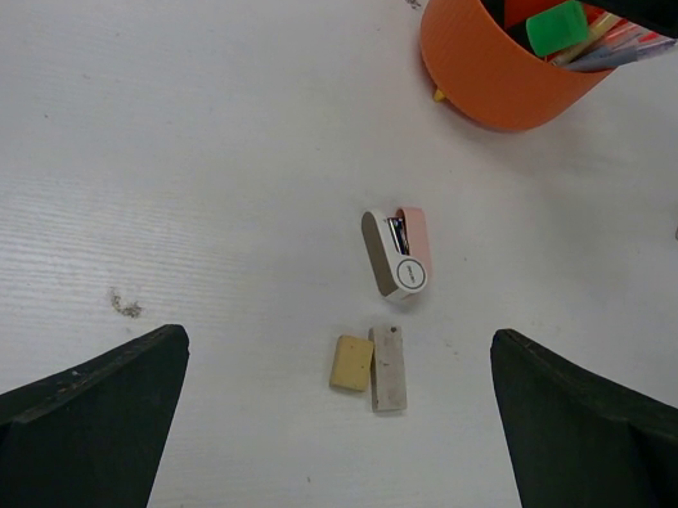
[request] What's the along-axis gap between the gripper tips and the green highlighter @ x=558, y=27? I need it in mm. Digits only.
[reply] 238
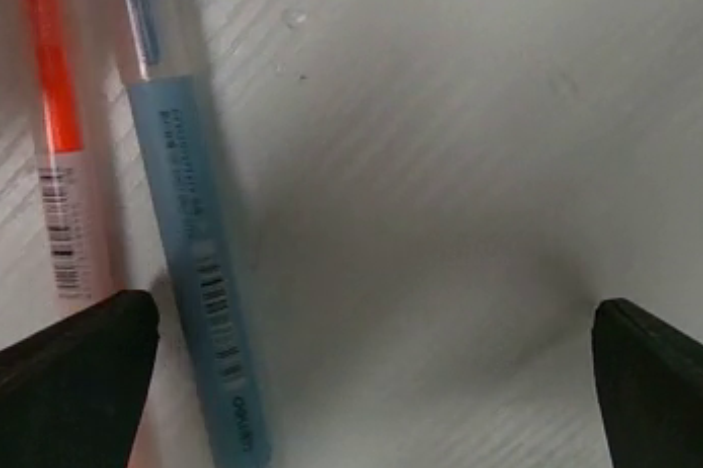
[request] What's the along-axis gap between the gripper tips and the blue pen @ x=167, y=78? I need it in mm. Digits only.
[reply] 28
